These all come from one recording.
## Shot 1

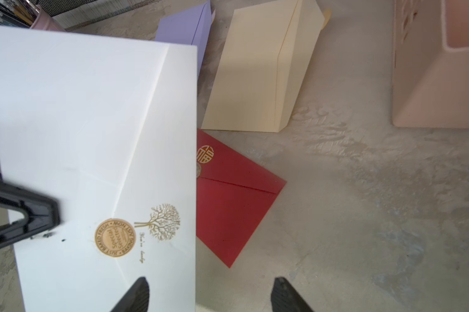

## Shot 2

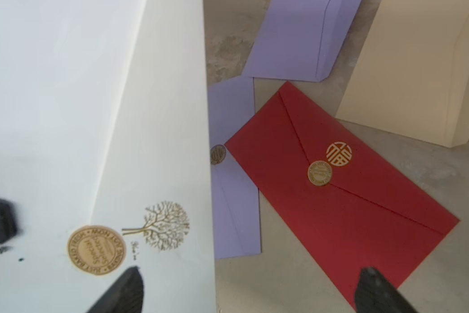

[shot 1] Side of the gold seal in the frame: left.
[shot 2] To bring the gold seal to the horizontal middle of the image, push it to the right.
